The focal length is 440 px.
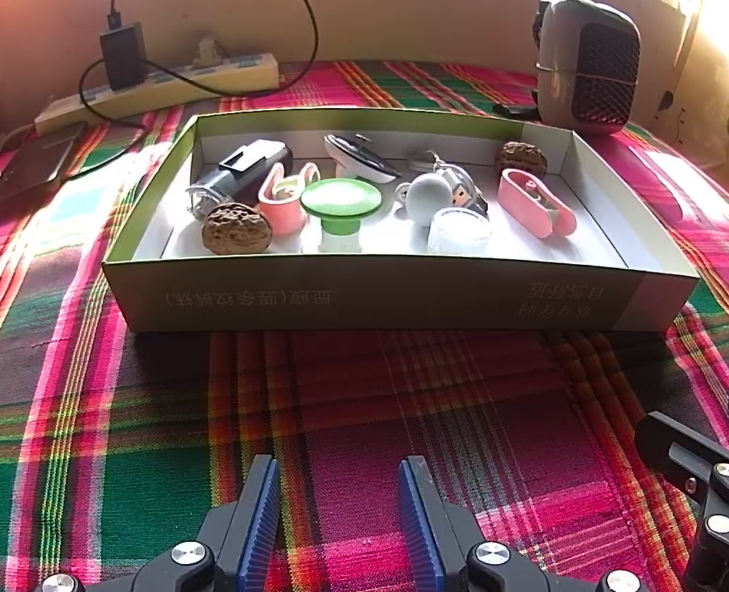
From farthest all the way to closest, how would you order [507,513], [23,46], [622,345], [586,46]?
[23,46] → [586,46] → [622,345] → [507,513]

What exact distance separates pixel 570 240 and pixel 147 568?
0.770 ft

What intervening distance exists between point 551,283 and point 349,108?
162 mm

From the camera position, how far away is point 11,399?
132 mm

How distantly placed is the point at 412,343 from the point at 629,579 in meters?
0.113

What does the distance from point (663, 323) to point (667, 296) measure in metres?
0.020

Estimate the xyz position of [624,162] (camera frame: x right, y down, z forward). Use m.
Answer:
(0.234, -0.128, 0.339)

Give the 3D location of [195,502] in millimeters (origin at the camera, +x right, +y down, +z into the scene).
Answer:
(-50, 60, 113)

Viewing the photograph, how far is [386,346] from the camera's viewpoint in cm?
16.1

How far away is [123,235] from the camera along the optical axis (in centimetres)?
15.0

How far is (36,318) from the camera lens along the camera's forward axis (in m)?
0.164

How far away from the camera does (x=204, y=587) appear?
65 mm

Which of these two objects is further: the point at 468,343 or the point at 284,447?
the point at 468,343

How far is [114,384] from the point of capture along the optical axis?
0.142 meters

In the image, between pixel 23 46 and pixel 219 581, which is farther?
pixel 23 46

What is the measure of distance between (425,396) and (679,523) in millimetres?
106

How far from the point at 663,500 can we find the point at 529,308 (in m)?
0.089

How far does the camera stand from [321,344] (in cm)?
16.0

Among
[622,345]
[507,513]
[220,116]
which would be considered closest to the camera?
[507,513]

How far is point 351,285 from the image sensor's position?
0.149 metres

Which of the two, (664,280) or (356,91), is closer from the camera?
(664,280)

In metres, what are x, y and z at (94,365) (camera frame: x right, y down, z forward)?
(-0.105, 0.024, 0.147)

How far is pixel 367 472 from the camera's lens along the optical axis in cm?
12.5
